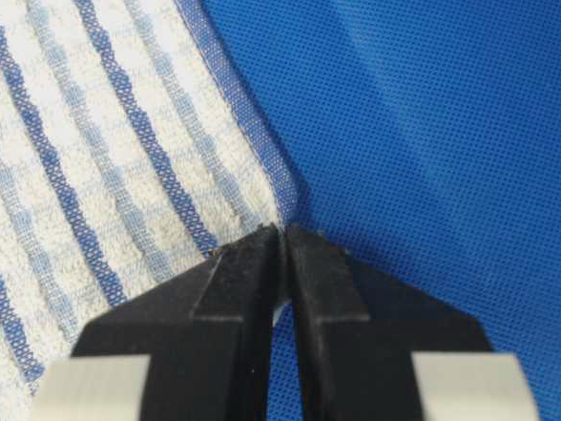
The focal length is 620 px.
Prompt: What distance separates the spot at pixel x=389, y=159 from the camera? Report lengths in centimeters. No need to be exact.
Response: Roughly 17 cm.

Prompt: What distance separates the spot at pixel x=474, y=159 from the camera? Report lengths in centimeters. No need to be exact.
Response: Roughly 17 cm.

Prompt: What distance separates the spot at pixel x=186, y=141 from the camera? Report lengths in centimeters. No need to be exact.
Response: Roughly 18 cm.

